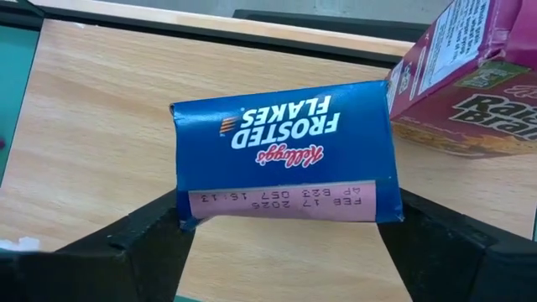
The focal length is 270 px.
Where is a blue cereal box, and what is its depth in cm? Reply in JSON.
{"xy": [283, 159], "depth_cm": 7.1}
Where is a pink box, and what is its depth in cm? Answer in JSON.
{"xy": [470, 84], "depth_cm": 9.4}
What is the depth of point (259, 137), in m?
0.073
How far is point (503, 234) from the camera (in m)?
0.064
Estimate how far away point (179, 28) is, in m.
0.256
